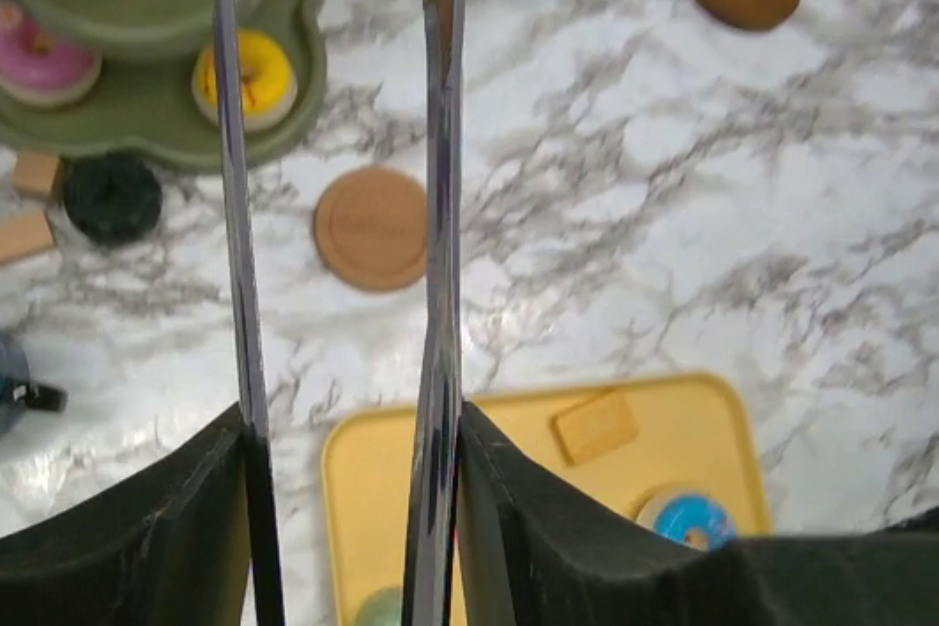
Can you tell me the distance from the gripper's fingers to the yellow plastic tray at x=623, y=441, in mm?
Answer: My estimate: 372 mm.
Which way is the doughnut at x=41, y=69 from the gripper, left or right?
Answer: Left, as far as I can tell.
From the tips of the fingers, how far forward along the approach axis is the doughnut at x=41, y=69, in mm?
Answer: Roughly 326 mm ahead of the tips.
